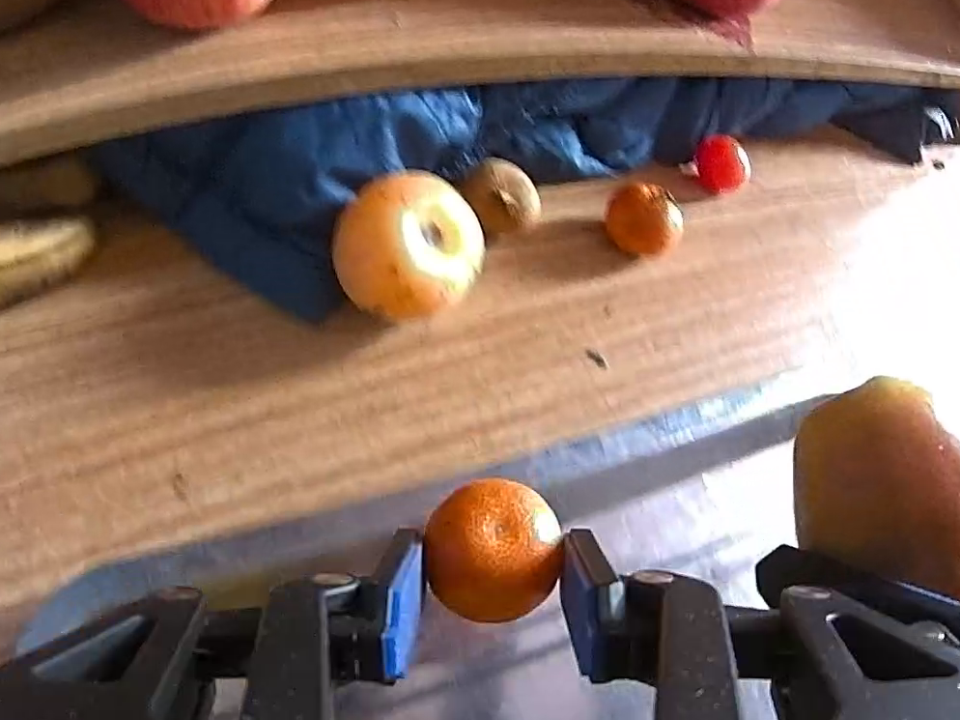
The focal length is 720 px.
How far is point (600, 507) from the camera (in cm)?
21.3
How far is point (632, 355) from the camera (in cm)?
25.1
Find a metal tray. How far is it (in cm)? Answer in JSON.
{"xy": [679, 440], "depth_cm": 21.9}
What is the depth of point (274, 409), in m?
0.21
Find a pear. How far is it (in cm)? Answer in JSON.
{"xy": [897, 486], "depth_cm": 13.2}
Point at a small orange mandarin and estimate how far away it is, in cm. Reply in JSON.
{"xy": [495, 549], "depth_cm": 14.2}
